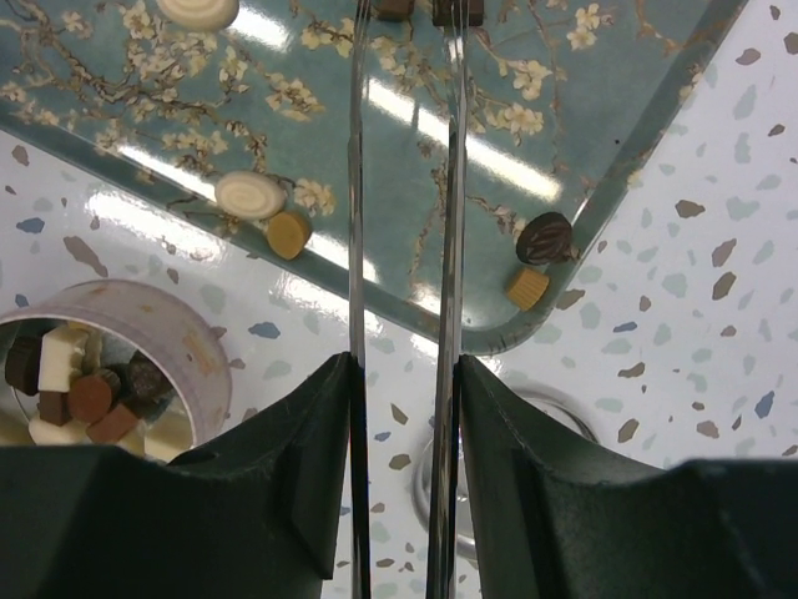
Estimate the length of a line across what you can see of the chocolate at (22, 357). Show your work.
Actual size ~ 3.2 cm
Edges: (20, 390), (25, 335)
Apparent size = sqrt((25 - 20)**2 + (390 - 335)**2) = 55 px
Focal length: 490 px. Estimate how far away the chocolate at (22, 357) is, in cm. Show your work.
Depth = focal length * actual size / apparent size = 490 * 3.2 / 55 = 28.5 cm
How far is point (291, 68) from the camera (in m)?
0.26
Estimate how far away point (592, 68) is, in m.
0.28
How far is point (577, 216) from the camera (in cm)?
29.9
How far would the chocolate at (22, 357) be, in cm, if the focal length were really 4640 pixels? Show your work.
Depth = focal length * actual size / apparent size = 4640 * 3.2 / 55 = 270.0 cm
